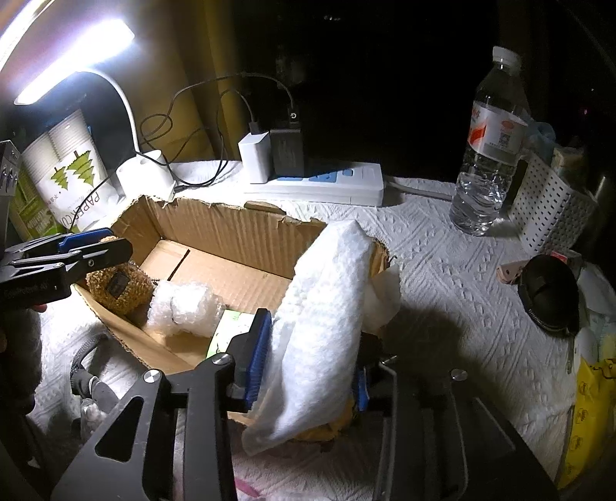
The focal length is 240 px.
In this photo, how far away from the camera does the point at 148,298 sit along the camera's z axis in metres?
0.200

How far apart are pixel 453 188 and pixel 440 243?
0.130m

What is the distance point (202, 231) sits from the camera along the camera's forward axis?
220 millimetres

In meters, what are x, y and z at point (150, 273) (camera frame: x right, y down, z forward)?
(-0.177, 0.024, 0.229)

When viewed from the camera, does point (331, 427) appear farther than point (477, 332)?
No

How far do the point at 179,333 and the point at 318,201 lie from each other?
219 millimetres

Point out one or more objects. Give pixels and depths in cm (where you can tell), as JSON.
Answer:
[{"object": "white perforated basket", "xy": [551, 208]}, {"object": "water bottle", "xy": [489, 154]}, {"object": "black pouch", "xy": [551, 293]}, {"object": "folded white paper towel", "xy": [323, 320], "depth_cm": 8.6}]

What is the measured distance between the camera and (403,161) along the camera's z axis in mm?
341

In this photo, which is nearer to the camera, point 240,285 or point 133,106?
point 240,285

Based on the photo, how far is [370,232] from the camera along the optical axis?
255 millimetres

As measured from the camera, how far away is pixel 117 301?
168 mm

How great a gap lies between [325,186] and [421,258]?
0.464ft

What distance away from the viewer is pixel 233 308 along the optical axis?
20.1cm

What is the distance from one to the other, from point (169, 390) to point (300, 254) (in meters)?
0.142

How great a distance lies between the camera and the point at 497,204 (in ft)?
0.676

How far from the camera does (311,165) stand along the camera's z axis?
1.022ft

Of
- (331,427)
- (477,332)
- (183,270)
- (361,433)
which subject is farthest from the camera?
(183,270)

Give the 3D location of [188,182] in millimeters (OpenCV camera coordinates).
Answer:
(-200, -119, 357)
